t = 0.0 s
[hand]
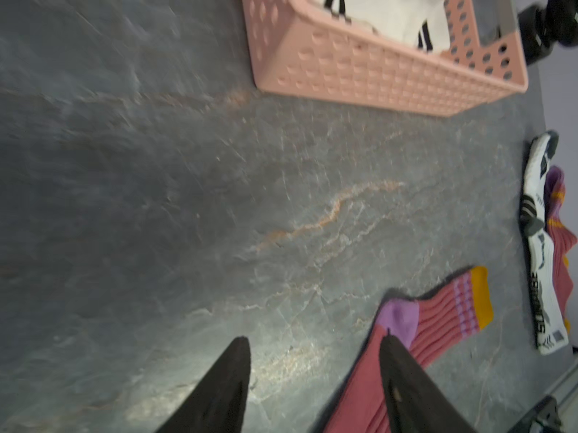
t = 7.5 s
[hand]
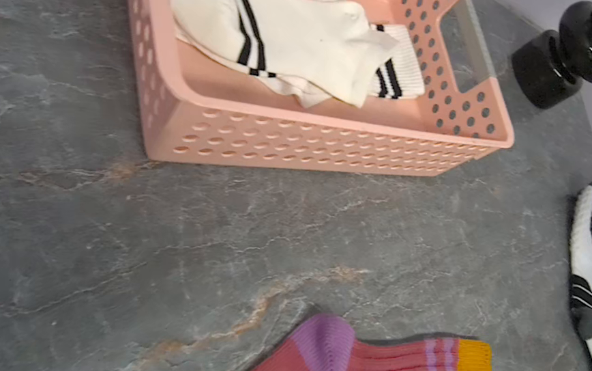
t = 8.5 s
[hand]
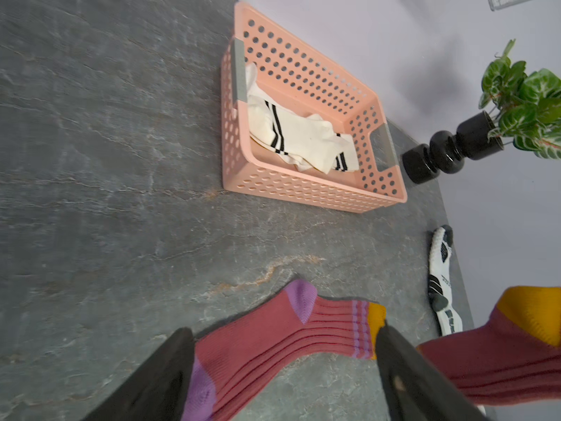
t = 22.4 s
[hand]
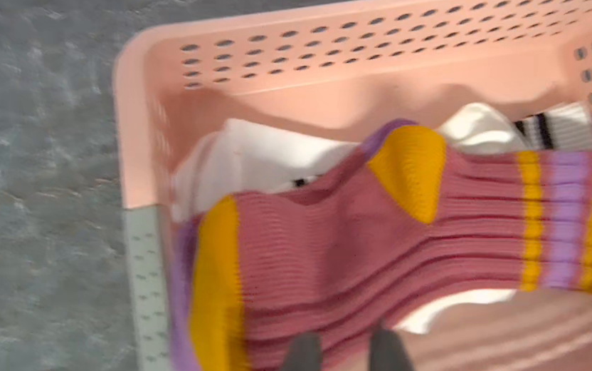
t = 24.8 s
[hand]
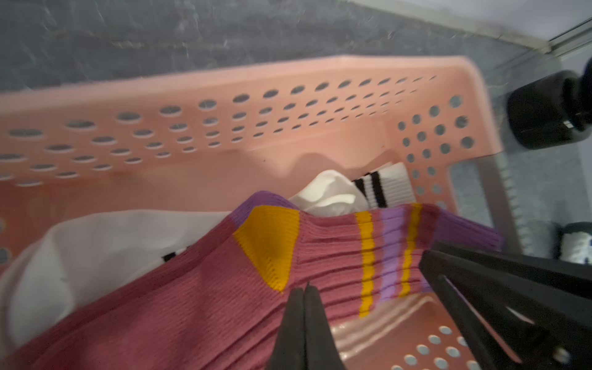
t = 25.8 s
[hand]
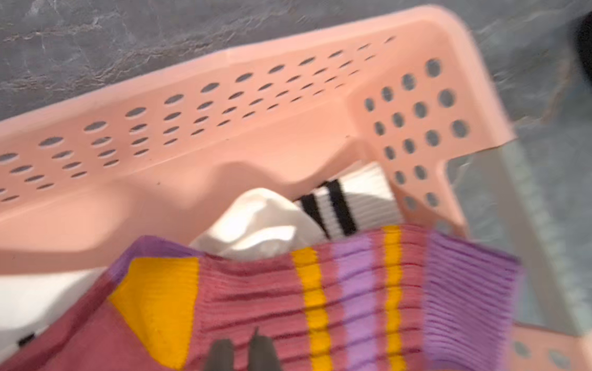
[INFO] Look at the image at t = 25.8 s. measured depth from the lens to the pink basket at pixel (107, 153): 5.7 inches
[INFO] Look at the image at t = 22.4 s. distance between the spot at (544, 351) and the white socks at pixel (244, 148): 8.4 inches
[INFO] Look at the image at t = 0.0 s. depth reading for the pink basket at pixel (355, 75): 6.9 inches
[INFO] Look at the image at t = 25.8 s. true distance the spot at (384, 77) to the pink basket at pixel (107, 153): 5.9 inches
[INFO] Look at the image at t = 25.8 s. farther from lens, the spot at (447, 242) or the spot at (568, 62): the spot at (568, 62)
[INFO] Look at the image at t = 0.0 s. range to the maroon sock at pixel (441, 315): 10.1 inches
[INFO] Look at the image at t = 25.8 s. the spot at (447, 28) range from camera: 6.7 inches
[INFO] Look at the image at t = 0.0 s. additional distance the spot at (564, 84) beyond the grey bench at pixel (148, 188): 13.0 inches
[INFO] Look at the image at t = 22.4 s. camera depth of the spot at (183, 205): 9.2 inches
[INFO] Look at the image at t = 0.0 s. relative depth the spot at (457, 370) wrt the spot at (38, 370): 5.7 inches
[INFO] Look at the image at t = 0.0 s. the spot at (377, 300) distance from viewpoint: 8.9 inches
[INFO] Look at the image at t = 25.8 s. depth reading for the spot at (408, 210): 8.7 inches
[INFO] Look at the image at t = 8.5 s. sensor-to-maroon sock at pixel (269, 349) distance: 10.2 inches
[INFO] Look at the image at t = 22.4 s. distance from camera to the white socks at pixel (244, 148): 10.1 inches
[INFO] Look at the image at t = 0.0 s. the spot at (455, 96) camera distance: 9.2 inches
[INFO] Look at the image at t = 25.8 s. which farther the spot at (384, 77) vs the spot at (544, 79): the spot at (544, 79)
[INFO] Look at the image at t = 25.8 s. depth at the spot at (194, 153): 7.6 inches
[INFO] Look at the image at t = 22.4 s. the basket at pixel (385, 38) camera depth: 9.8 inches
